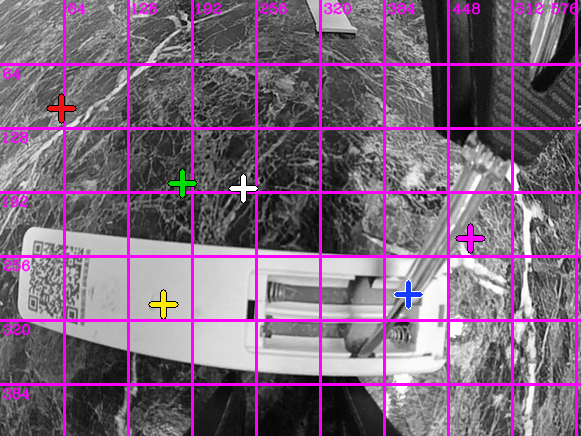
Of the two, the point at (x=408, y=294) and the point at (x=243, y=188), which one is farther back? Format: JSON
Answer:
{"answer": "point at (x=243, y=188)"}
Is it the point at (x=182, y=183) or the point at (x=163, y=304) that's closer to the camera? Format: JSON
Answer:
{"answer": "point at (x=163, y=304)"}
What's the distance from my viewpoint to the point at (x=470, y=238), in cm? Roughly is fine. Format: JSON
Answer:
{"answer_cm": 12}
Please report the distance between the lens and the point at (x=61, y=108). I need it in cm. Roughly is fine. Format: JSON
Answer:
{"answer_cm": 14}
